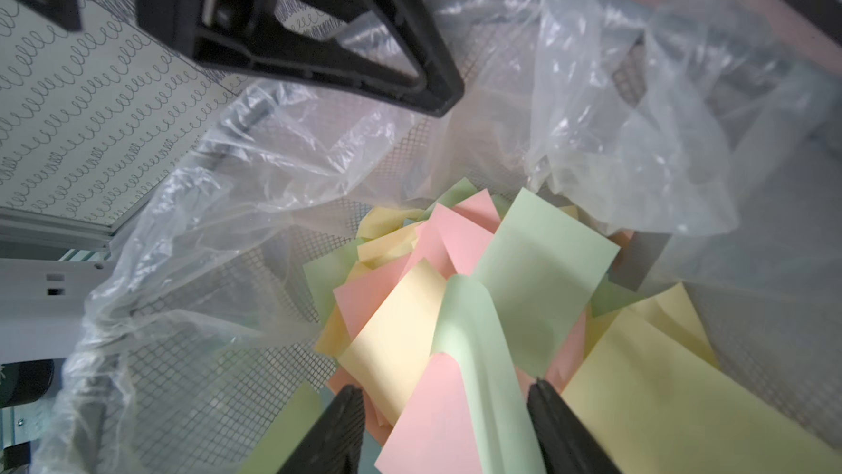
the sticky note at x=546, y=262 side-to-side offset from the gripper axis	right 4.8 centimeters
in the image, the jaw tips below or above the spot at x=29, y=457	above
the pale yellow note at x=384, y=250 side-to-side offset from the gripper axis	left 3.6 centimeters
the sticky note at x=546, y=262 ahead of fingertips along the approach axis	6.4 centimeters
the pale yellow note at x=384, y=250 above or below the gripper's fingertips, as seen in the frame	above
